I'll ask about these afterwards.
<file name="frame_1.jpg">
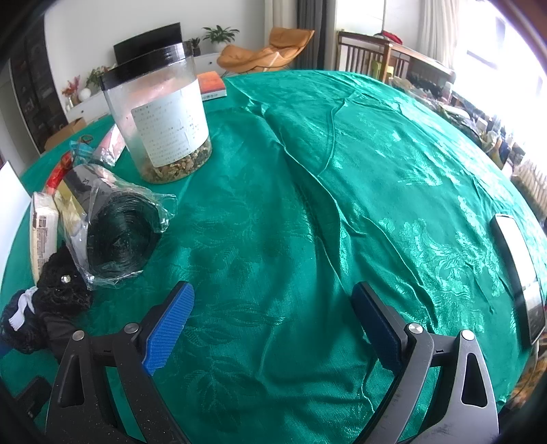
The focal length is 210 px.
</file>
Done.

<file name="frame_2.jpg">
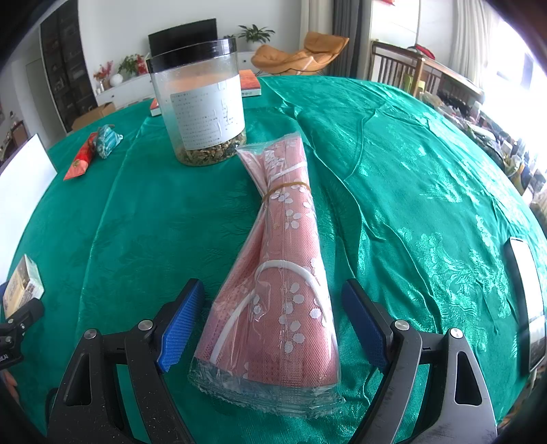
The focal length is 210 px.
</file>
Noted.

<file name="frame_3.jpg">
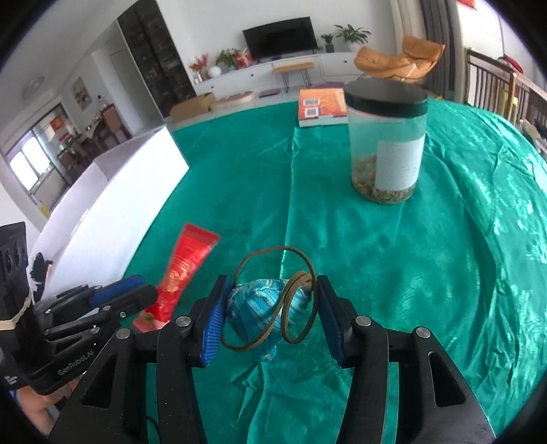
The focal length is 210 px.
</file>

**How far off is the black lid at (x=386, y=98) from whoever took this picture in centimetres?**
11.2 centimeters

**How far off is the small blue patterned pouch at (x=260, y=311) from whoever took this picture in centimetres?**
9.4 centimeters

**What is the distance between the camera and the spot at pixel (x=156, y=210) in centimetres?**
30.0 centimeters

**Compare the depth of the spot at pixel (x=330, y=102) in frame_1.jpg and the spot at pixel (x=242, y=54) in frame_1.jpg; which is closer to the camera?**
the spot at pixel (x=330, y=102) in frame_1.jpg

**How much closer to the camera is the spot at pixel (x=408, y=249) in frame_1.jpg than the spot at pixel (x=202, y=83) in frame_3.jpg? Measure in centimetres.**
221.5 centimeters

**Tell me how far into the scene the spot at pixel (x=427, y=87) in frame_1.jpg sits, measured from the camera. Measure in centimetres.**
52.9 centimeters

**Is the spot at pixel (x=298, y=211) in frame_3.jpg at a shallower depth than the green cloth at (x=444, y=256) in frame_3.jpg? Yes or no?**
no

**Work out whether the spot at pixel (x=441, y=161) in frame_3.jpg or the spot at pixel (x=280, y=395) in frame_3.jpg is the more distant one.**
the spot at pixel (x=441, y=161) in frame_3.jpg

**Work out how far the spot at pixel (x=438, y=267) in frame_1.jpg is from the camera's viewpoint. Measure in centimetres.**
11.7 centimeters

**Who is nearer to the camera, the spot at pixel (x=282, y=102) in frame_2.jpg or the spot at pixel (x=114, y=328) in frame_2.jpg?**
the spot at pixel (x=114, y=328) in frame_2.jpg

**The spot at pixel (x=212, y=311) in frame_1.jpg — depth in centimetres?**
10.8 centimeters

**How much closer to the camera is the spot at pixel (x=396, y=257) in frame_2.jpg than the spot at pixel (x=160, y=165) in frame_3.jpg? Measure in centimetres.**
18.0 centimeters

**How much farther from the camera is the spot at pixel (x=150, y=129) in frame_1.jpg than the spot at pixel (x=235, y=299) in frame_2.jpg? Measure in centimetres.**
3.3 centimeters

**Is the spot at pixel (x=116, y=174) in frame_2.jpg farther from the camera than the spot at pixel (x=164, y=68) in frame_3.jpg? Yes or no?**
no

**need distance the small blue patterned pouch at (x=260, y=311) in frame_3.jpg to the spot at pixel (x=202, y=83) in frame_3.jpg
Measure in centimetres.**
317.7 centimeters

